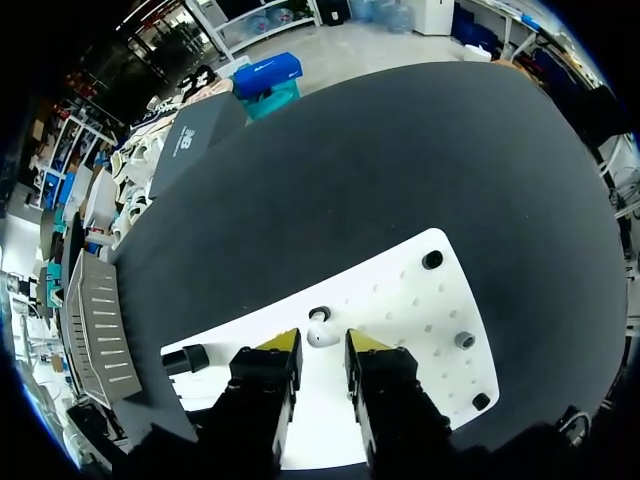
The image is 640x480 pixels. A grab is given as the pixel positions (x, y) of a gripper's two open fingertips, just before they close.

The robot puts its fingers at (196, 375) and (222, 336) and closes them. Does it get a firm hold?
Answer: Yes

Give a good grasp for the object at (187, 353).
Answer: [[197, 335], [216, 372]]

